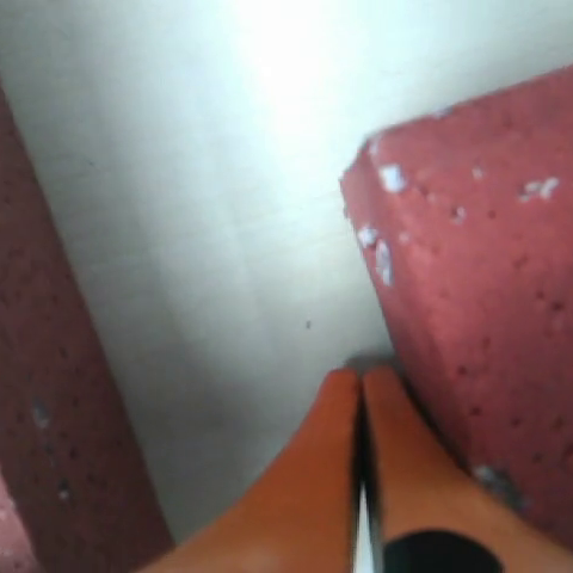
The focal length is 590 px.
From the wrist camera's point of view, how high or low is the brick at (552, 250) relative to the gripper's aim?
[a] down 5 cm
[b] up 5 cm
[b]
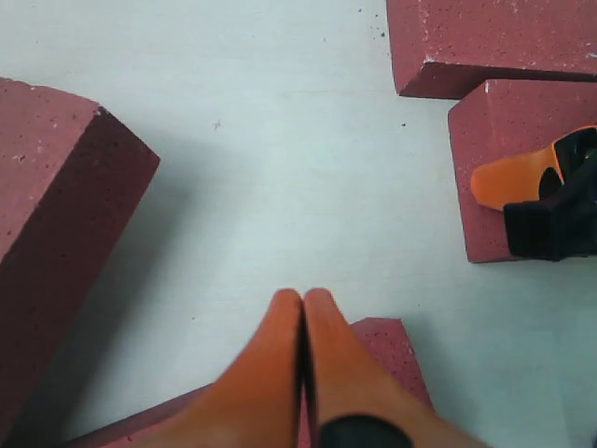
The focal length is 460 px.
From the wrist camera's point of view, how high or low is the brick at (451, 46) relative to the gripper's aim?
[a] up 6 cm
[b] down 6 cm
[a]
